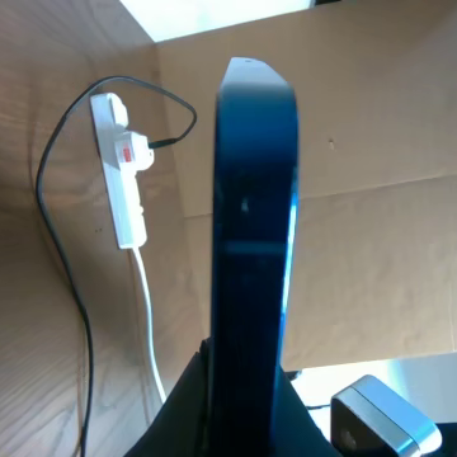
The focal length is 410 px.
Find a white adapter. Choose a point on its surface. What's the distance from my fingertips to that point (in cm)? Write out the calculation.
Where the fingertips would meet: at (234, 375), depth ≈ 9.5 cm
White adapter: at (126, 154), depth ≈ 53.1 cm
Ahead = object depth - fingertip depth = 53.1 - 9.5 = 43.6 cm
Right of the fingertips ≈ -14.3 cm
Down from the fingertips ≈ -13.0 cm
Total distance = √(ahead² + right² + down²) = √(43.6² + (-14.3)² + (-13.0)²) = 47.7 cm
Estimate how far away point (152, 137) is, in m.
0.83
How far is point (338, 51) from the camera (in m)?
0.88
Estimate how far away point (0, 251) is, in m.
0.32
